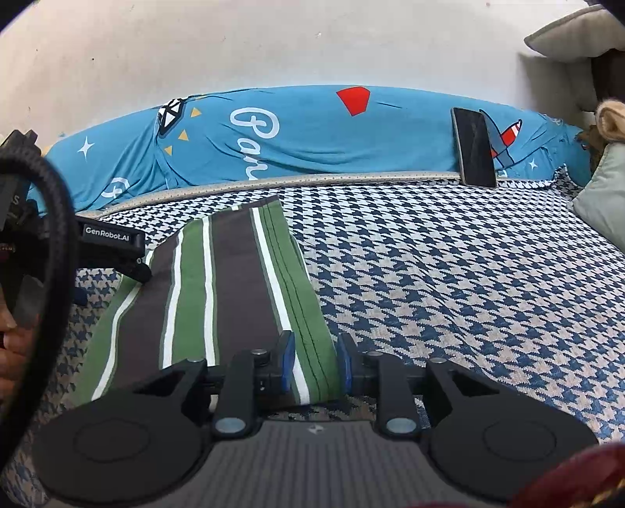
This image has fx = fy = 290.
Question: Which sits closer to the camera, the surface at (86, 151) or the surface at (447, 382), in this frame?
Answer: The surface at (447, 382) is the nearer one.

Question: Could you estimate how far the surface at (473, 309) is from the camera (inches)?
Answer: Somewhere near 9 inches.

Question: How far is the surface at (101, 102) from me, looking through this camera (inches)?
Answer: I'd say 18 inches.

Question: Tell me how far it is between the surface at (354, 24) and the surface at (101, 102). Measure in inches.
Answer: Around 23 inches.

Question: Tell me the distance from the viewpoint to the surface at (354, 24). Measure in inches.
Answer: 17 inches.

